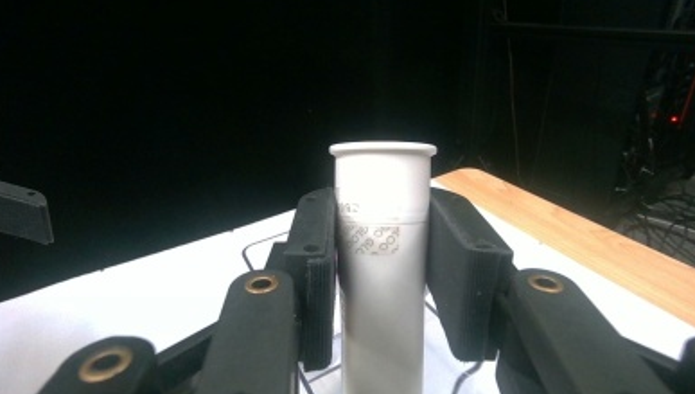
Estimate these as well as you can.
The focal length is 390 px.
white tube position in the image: (383, 258)
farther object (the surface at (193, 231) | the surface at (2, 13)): surface at (193, 231)
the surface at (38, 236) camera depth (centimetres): 18.5
